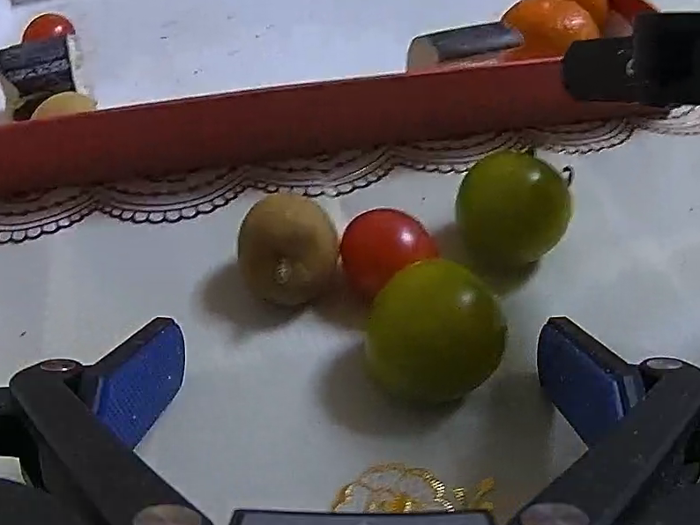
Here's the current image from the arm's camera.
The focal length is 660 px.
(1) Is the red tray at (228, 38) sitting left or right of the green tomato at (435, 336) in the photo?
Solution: left
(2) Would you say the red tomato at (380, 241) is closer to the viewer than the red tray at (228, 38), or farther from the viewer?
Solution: closer
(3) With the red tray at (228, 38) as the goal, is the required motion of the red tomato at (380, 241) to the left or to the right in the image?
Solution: left
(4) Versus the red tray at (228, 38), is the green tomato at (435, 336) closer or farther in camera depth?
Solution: closer
